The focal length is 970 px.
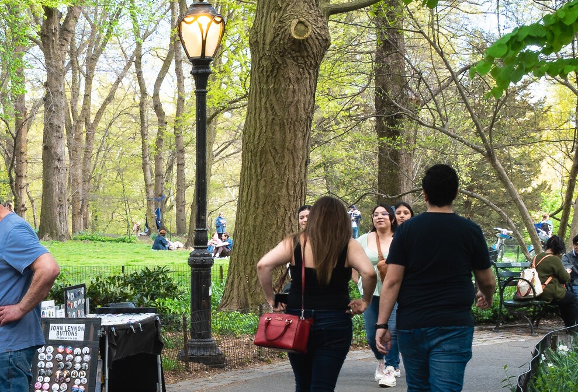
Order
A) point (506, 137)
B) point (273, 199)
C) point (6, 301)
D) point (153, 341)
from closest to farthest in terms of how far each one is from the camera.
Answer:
1. point (6, 301)
2. point (153, 341)
3. point (273, 199)
4. point (506, 137)

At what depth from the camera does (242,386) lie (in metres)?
10.3

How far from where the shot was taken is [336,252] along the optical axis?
632cm

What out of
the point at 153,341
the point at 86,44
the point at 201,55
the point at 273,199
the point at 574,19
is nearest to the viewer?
the point at 574,19

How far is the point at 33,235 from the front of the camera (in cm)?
593

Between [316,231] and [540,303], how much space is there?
32.2 ft

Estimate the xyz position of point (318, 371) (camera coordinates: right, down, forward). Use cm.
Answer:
(20, 115, 646)

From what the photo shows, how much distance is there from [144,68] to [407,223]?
4690cm

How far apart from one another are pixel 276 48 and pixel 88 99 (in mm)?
36915

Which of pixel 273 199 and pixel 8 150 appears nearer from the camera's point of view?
pixel 273 199

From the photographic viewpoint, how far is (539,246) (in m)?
16.5

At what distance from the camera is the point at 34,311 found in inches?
237

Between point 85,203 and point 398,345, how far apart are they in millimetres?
46796

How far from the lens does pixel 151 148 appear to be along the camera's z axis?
55.7 metres

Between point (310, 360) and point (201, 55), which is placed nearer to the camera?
point (310, 360)

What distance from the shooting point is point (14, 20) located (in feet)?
104

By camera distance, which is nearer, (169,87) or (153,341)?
(153,341)

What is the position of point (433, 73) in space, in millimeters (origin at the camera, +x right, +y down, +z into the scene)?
(2997, -2551, 19825)

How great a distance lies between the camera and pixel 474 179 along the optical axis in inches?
1280

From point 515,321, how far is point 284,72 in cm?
626

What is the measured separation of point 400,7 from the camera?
691 inches

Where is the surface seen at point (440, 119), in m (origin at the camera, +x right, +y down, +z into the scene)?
(2.81, -1.42, 17.73)

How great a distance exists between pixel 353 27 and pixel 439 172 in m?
17.7
